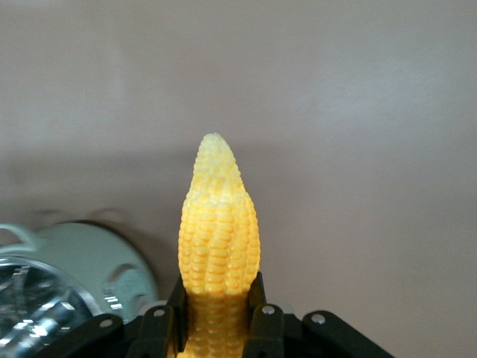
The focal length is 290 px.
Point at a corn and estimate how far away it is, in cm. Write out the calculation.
Location: (219, 242)
Edge pixels: (179, 245), (259, 245)
Size in pixels = 259 - 179 = 80 px
True size: about 3.9 cm
Depth = focal length * true size / size in pixels = 290 * 3.9 / 80 = 14.1 cm
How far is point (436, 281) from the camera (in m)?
0.402
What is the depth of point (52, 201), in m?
0.466
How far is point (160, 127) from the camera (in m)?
0.415
